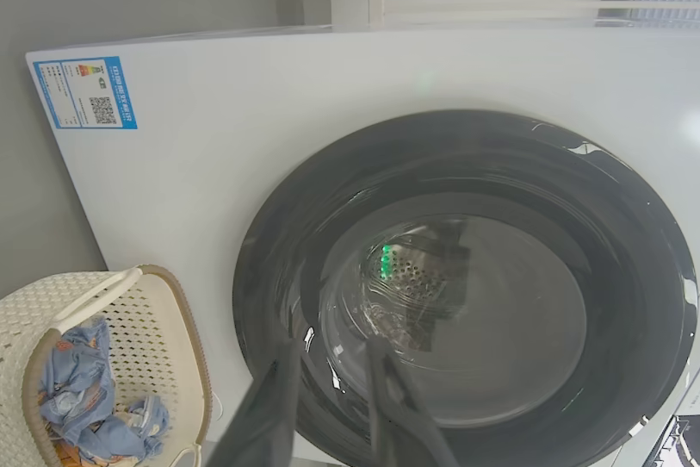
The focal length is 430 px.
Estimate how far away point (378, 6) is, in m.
0.943
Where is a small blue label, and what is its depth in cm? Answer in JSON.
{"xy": [85, 88], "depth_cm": 40.7}
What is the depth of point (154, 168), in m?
0.439
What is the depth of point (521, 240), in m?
0.426
